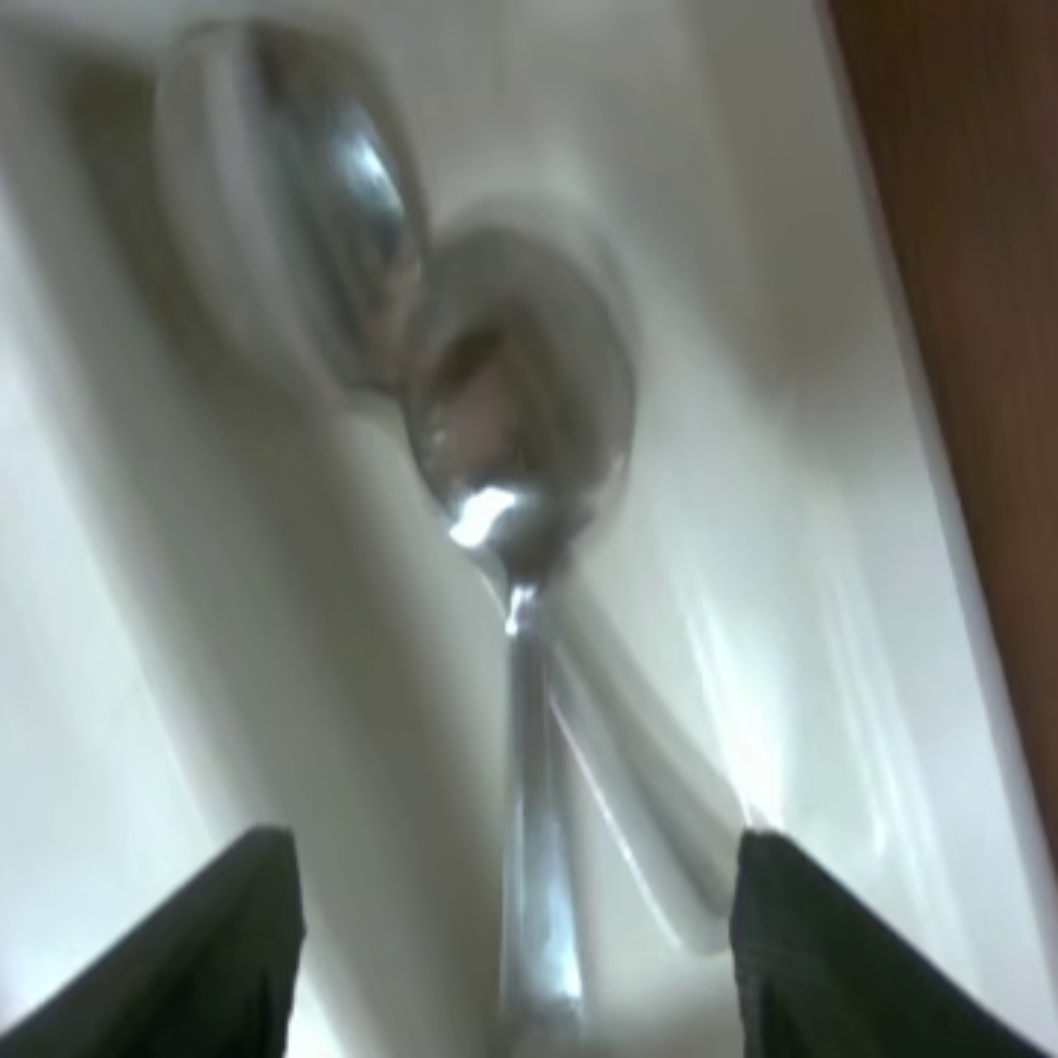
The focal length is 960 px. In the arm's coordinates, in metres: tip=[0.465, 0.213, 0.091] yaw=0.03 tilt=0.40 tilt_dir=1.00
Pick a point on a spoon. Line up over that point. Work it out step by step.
Spoon: pixel (556, 430)
Spot straight below the gripper: (396, 657)
Error right in the image ≈ 0.027 m
Error up in the image ≈ 0.044 m
Image right, in the arm's axes = (cos(yaw), sin(yaw)) = (cos(0.03), sin(0.03)) = (1.000, 0.030)
Image up, in the arm's axes = (-sin(yaw), cos(yaw)) = (-0.030, 1.000)
Move = error right * image right + error up * image up = 0.027 * (1.000, 0.030) + 0.044 * (-0.030, 1.000) = (0.026, 0.045) m
Target = tip + move = (0.465, 0.213) + (0.026, 0.045) = (0.491, 0.258) m
Distance to move = sqrt(0.026^2 + 0.045^2) = 0.052 m
Lined up before moving (within 0.02 m)? 0.052 >= 0.02, so no
